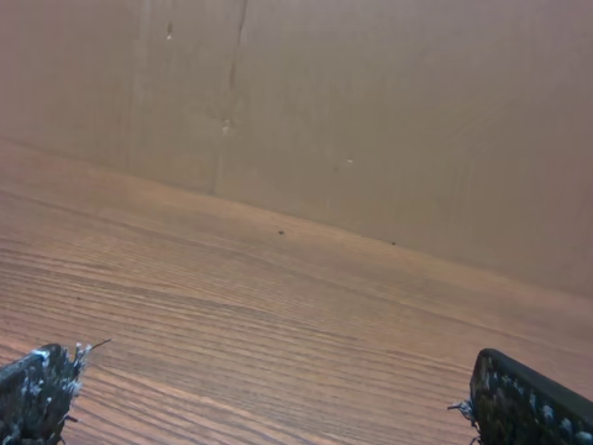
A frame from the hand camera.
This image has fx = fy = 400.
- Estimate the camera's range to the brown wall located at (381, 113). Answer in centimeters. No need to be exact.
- 57 centimeters
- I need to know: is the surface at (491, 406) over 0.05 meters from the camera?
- yep
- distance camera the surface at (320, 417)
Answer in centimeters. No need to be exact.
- 31 centimeters
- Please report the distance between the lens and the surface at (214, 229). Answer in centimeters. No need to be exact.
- 54 centimeters
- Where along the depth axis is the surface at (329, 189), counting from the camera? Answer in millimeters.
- 616 millimeters
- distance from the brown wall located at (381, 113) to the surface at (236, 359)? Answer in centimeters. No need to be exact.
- 39 centimeters
